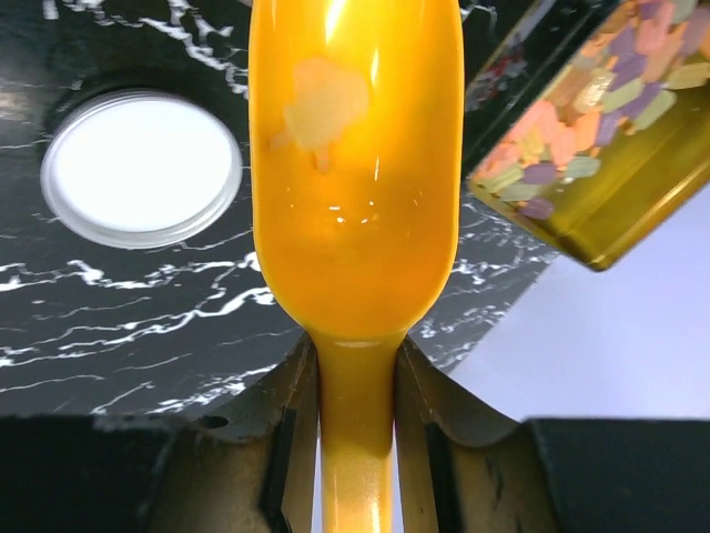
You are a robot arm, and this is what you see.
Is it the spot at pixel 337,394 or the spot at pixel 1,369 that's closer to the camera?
the spot at pixel 337,394
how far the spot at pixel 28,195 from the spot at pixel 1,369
13.1 cm
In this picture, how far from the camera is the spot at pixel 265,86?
10.5 cm
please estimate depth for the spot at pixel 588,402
65.8 cm
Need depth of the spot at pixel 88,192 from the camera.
20.0 cm
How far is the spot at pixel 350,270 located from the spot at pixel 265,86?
5.0 cm
